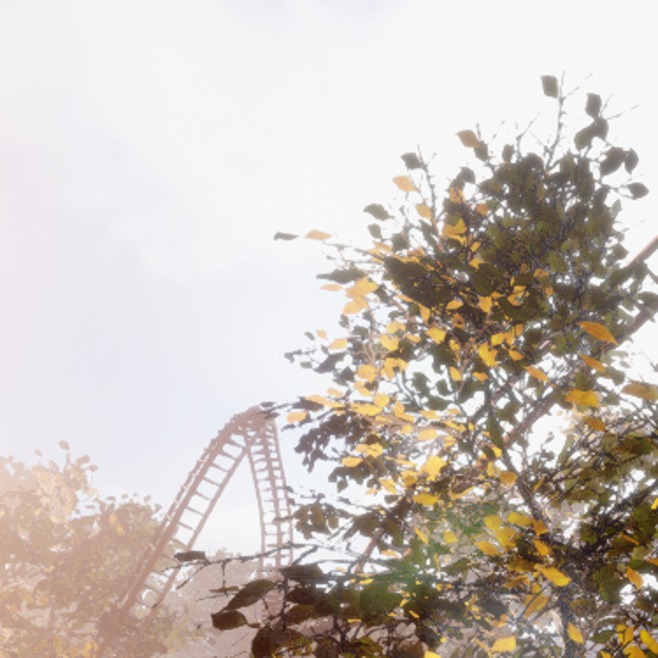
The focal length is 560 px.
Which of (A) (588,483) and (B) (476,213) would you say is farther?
(A) (588,483)

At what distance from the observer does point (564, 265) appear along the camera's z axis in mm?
4731

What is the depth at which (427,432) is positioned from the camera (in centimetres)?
474

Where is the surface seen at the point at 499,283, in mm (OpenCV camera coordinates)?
(1559, -397, 4964)

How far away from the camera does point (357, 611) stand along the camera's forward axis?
2882mm

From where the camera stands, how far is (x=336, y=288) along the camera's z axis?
5.07 m

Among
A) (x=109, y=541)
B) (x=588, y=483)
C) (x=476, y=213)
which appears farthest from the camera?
(x=109, y=541)

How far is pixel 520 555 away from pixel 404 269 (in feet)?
7.56

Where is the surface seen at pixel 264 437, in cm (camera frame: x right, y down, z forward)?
(-435, 793, 4038)

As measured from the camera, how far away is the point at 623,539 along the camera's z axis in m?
2.84

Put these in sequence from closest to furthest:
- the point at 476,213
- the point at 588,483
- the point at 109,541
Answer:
the point at 476,213 → the point at 588,483 → the point at 109,541

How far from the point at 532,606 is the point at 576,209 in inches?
129

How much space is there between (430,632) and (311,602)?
26.6 inches

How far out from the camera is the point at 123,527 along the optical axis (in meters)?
35.5

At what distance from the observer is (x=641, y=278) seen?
15.4ft

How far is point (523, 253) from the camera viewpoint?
4989 millimetres

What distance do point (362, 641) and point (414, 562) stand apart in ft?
8.81

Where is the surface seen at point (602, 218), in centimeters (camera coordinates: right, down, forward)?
(228, -90, 451)

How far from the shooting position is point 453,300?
461cm

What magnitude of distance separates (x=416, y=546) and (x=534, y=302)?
96.9 inches

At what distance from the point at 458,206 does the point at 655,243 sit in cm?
1418
